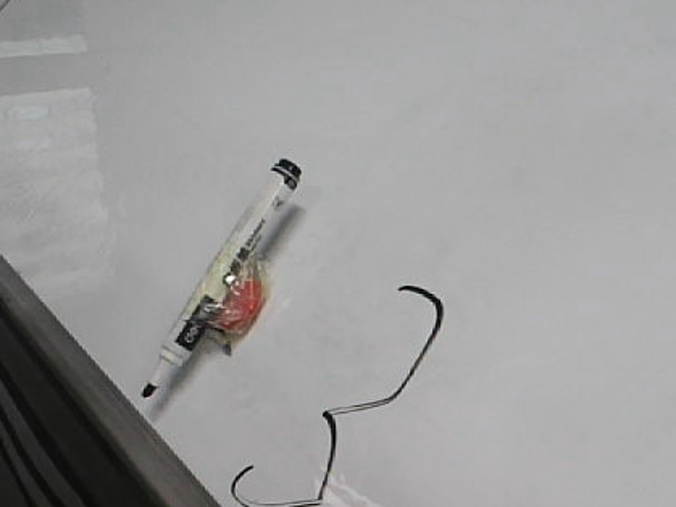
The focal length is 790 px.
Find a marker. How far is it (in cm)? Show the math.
Pixel: (189, 330)
Edges: (147, 396), (292, 163)
Span in the image = sqrt((292 - 147)^2 + (396 - 163)^2) = 274 px
Actual span ≈ 13.7 cm
Depth = focal length * actual span / span in the image = 790 * 13.7 / 274 = 39.5 cm
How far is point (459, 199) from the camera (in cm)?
37.2
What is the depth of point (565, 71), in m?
0.38
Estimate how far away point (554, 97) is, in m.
0.37
